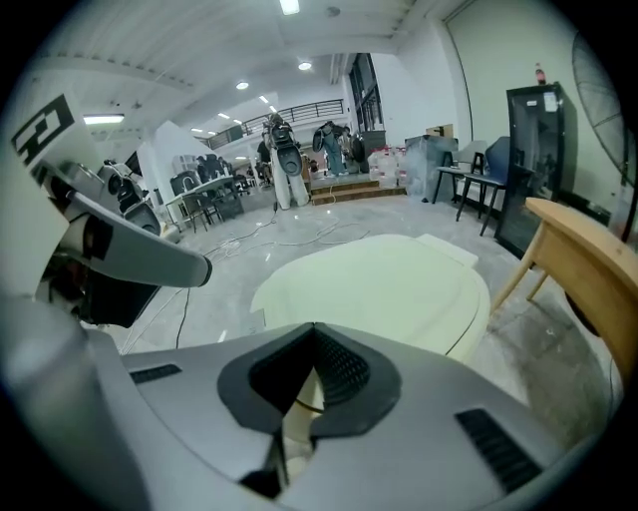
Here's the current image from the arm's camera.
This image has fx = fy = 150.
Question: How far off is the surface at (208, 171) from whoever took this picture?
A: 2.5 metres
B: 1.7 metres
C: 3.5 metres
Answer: A

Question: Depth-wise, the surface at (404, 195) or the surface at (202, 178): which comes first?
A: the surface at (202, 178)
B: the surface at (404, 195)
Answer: B

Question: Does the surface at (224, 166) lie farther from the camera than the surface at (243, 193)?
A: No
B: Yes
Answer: A

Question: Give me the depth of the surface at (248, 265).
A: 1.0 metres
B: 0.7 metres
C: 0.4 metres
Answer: A

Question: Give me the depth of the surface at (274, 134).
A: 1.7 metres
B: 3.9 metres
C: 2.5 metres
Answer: A

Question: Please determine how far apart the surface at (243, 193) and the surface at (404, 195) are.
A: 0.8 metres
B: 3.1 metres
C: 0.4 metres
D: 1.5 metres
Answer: B

